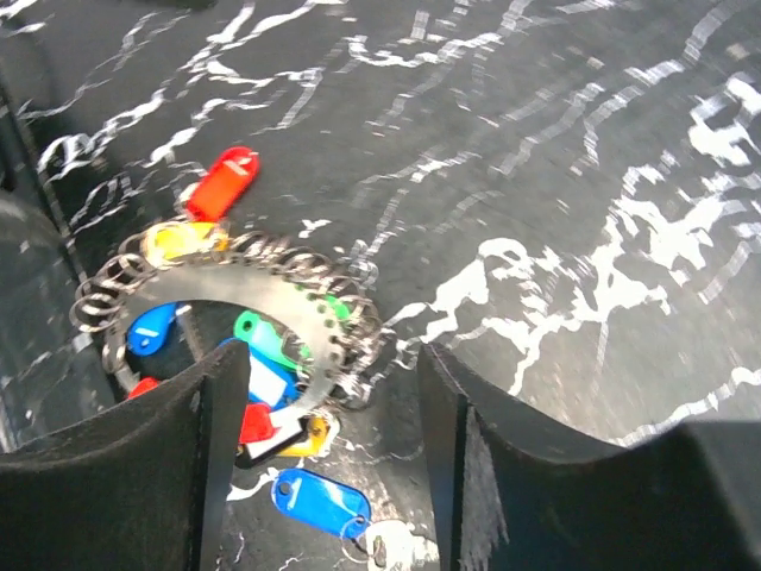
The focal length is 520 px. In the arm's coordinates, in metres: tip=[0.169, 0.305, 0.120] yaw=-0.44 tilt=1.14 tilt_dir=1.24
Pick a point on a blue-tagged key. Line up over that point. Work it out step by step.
Blue-tagged key: pixel (313, 499)
Going straight down, the gripper lands at: (388, 380)
Gap right in the picture ≈ -0.037 m
Gap up in the picture ≈ -0.054 m
Picture right, in the arm's axes = (cos(yaw), sin(yaw)) = (cos(-0.44), sin(-0.44)) = (0.905, -0.426)
Picture up, in the arm's axes = (-sin(yaw), cos(yaw)) = (0.426, 0.905)
Move = gap right × picture right + gap up × picture up = -0.037 × (0.905, -0.426) + (-0.054) × (0.426, 0.905) = (-0.056, -0.033) m
New position = tip + move = (0.169, 0.305) + (-0.056, -0.033) = (0.113, 0.272) m
Length of the move = √((-0.056)² + (-0.033)²) = 0.065 m
Lined up to begin with (within 0.02 m)? 0.065 ≥ 0.02, so no
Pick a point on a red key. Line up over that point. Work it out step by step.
Red key: pixel (232, 173)
Going straight down, the gripper lands at: (388, 380)
Gap right in the picture ≈ -0.081 m
Gap up in the picture ≈ 0.112 m
Picture right, in the arm's axes = (cos(yaw), sin(yaw)) = (cos(-0.44), sin(-0.44)) = (0.905, -0.426)
Picture up, in the arm's axes = (-sin(yaw), cos(yaw)) = (0.426, 0.905)
Move = gap right × picture right + gap up × picture up = -0.081 × (0.905, -0.426) + 0.112 × (0.426, 0.905) = (-0.026, 0.136) m
New position = tip + move = (0.169, 0.305) + (-0.026, 0.136) = (0.143, 0.441) m
Length of the move = √((-0.026)² + 0.136²) = 0.138 m
Lined up to begin with (within 0.02 m)? 0.138 ≥ 0.02, so no
